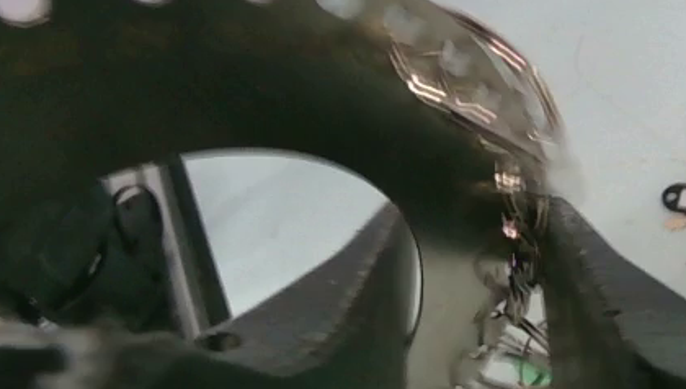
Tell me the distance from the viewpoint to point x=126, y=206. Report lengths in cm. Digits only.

57.0

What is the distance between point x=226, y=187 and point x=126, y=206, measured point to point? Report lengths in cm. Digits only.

7.2

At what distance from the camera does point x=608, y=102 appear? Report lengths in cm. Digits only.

48.0

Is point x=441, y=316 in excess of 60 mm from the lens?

yes

